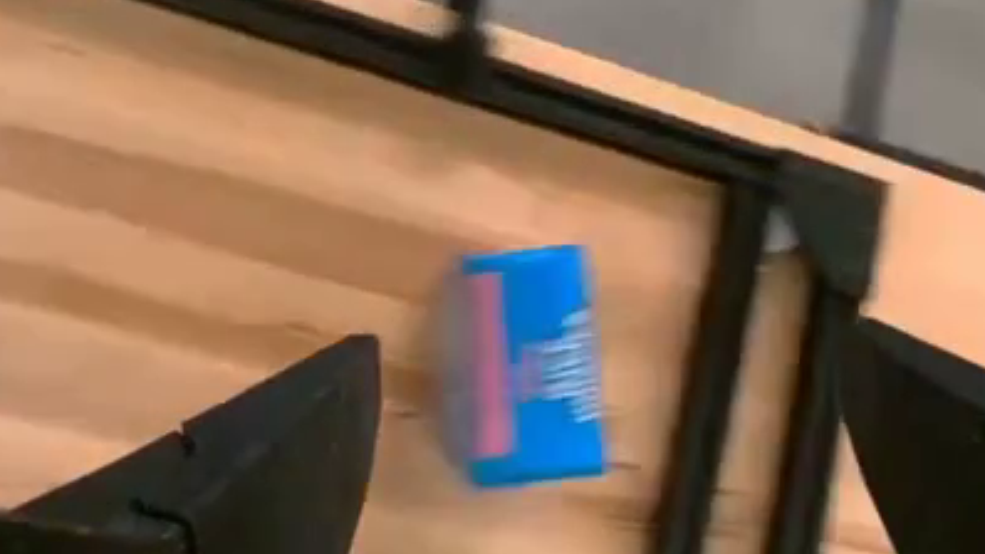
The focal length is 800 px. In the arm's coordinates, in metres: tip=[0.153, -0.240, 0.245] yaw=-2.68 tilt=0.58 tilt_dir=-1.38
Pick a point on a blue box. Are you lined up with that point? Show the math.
Blue box: pixel (525, 429)
Where the gripper would land: (497, 365)
Error right in the picture: about 0.009 m
Error up in the picture: about -0.019 m
Picture right, in the arm's axes = (cos(yaw), sin(yaw)) = (cos(-2.68), sin(-2.68)) = (-0.895, -0.445)
Picture up, in the arm's axes = (-sin(yaw), cos(yaw)) = (0.445, -0.895)
Move = error right * picture right + error up * picture up = 0.009 * (-0.895, -0.445) + (-0.019) * (0.445, -0.895) = (-0.017, 0.013) m
Target = tip + move = (0.153, -0.240) + (-0.017, 0.013) = (0.136, -0.227) m
Length of the move = sqrt((-0.017)^2 + 0.013^2) = 0.021 m
Lined up (within 0.02 m)? 0.021 >= 0.02, so no
